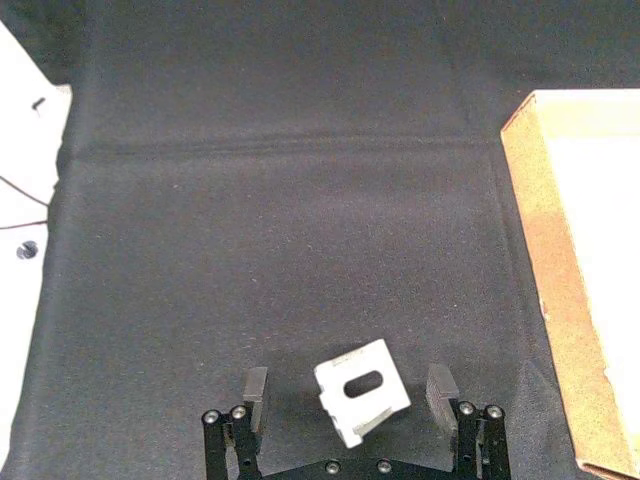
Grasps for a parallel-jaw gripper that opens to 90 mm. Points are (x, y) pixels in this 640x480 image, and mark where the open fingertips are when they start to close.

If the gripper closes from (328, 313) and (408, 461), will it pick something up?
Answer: Yes

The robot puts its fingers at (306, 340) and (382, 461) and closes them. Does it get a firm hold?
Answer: Yes

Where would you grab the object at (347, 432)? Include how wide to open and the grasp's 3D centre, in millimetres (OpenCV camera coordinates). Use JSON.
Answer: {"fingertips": [[333, 330], [388, 459]], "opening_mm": 67, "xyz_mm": [20, 76, 198]}

